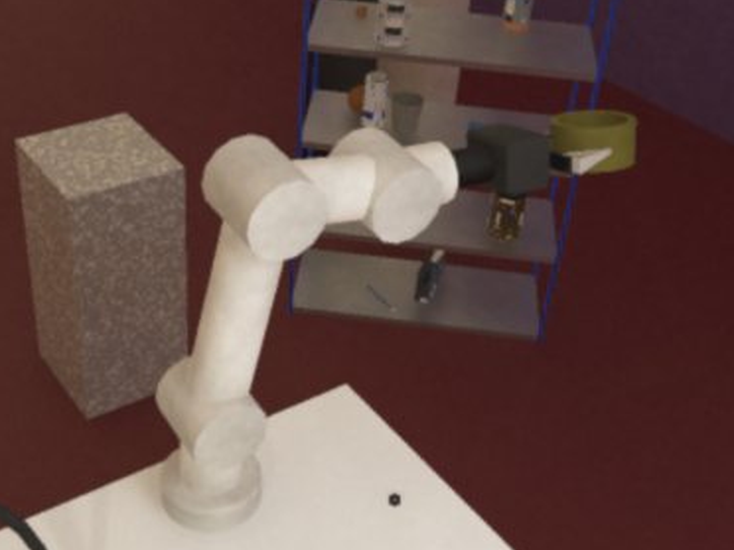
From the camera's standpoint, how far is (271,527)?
1190mm

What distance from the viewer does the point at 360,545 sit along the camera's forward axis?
1.181 m

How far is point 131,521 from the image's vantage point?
1.178 m

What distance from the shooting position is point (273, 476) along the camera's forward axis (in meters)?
1.250

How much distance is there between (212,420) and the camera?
1.083 m

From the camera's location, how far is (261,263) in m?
1.024
